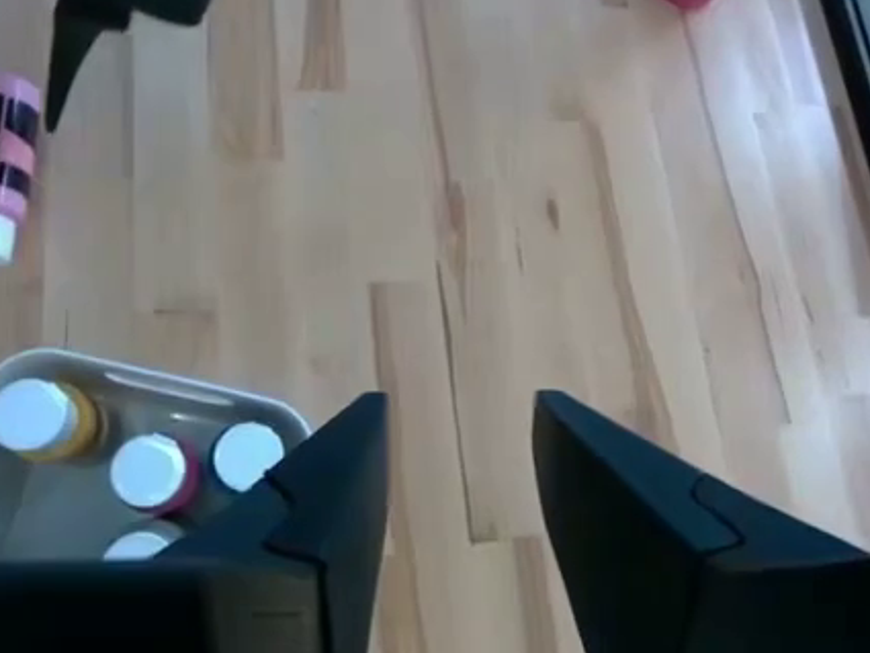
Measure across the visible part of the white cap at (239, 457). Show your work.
Actual span ≈ 2.6 cm
Edges: (217, 477), (269, 431)
Span in pixels = √((269 - 217)² + (477 - 431)²) = 69 px
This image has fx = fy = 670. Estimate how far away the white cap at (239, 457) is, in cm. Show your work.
Depth = focal length · actual span / span in pixels = 670 · 2.6 / 69 = 25.2 cm
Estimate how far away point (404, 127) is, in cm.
43.2
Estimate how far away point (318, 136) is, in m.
0.417
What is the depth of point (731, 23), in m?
0.522
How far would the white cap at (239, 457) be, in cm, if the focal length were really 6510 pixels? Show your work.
Depth = focal length · actual span / span in pixels = 6510 · 2.6 / 69 = 245.3 cm
